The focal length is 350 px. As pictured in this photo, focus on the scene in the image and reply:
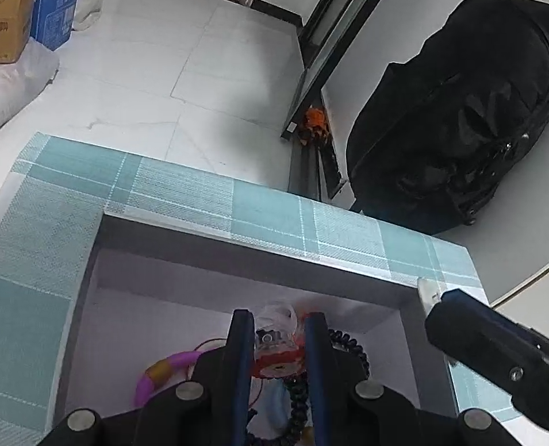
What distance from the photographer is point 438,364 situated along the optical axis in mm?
166

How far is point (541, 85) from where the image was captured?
32.0 cm

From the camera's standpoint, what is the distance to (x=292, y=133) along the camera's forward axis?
1091 millimetres

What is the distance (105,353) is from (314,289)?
113 mm

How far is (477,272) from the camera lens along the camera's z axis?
0.487 metres

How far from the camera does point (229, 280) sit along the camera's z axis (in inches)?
6.79

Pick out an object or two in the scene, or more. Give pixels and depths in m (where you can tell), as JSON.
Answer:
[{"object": "grey open box", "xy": [253, 255], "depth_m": 0.159}, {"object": "small red-and-clear trinket", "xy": [275, 352]}, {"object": "counter", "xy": [7, 306], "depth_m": 0.138}, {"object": "purple ring", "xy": [162, 372]}]

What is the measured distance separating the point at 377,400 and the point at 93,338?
0.462 ft

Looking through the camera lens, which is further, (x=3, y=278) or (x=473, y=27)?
(x=473, y=27)

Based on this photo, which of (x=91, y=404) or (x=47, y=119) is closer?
(x=91, y=404)

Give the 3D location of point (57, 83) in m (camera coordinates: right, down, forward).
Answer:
(-0.642, -0.421, 0.852)

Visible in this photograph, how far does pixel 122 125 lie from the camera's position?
34.00 inches

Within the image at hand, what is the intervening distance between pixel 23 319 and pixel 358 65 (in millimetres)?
1183

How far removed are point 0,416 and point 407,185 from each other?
0.522 metres

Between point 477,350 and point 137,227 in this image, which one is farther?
point 137,227

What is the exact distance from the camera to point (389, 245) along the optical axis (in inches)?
12.11

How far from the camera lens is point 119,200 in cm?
21.4

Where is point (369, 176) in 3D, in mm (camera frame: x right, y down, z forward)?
(152, -75, 550)
